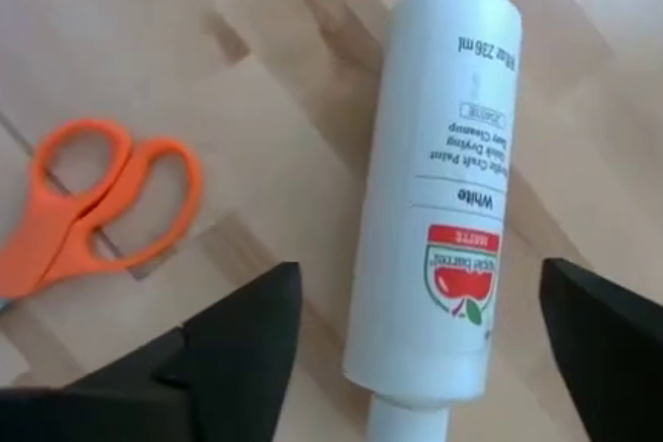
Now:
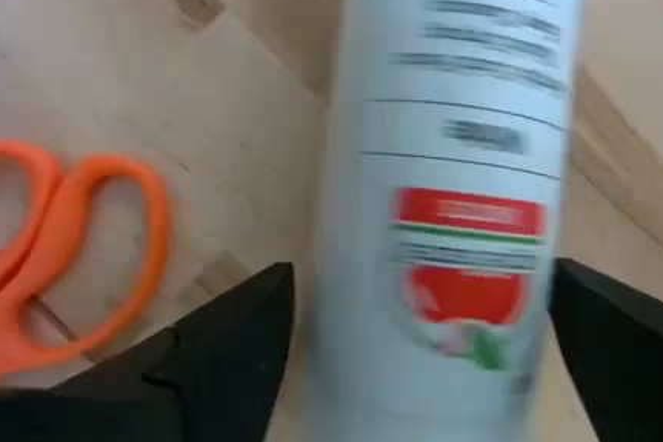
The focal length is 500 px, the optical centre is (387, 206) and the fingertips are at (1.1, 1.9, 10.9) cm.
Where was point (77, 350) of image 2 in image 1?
[123, 265]
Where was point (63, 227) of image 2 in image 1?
[128, 183]
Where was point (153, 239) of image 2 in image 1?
[189, 200]
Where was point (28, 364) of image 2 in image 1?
[90, 270]
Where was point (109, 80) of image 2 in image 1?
[170, 90]
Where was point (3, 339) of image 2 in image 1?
[77, 252]
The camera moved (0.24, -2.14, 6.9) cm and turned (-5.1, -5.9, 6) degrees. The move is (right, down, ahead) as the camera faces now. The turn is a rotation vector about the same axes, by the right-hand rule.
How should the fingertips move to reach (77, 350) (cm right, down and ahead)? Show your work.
Same point in image 1: (123, 265)
Lens distortion: small
With the camera's turn undone = (123, 265) rotated by (5.1, 5.9, -6) degrees = (192, 242)
Disparity in x = 192 − 77 = 115 px
Pixels from centre = 192 − 387 = -195 px
Depth = (focal length × move right − pixels from centre × move ahead) ÷ disparity = (500 × 0.24 − (-195) × 6.9) ÷ 115 = (120 − (-1345.5)) ÷ 115 = 1465.5 ÷ 115 = 12.7 cm
Right of the camera = (x − centre x) × depth ÷ focal length = (77 − 387) × 12.7 ÷ 500 = -7.9 cm
Down from the camera = (y − centre y) × depth ÷ focal length = (350 − 206) × 12.7 ÷ 500 = 3.7 cm
From the fingertips = (right, down, depth) − fingertips = (-7.9, 3.7, 12.7) − (1.1, 1.9, 10.9) = (-9.0, 1.8, 1.8) cm
Would the fingertips close on that exact spot? no
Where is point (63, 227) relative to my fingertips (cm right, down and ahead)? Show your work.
Same point in image 1: (128, 183)
Lens distortion: small
With the camera's turn undone = (128, 183) rotated by (5.1, 5.9, -6) degrees = (186, 164)
Disparity in x = 186 − 63 = 123 px
Pixels from centre = 186 − 387 = -201 px
Depth = (focal length × move right − pixels from centre × move ahead) ÷ disparity = (500 × 0.24 − (-201) × 6.9) ÷ 123 = (120 − (-1386.9)) ÷ 123 = 1506.9 ÷ 123 = 12.3 cm
Right of the camera = (x − centre x) × depth ÷ focal length = (63 − 387) × 12.3 ÷ 500 = -8.0 cm
Down from the camera = (y − centre y) × depth ÷ focal length = (227 − 206) × 12.3 ÷ 500 = 0.5 cm
From the fingertips = (right, down, depth) − fingertips = (-8.0, 0.5, 12.3) − (1.1, 1.9, 10.9) = (-9.1, -1.4, 1.4) cm
Would the fingertips close on that exact spot? no
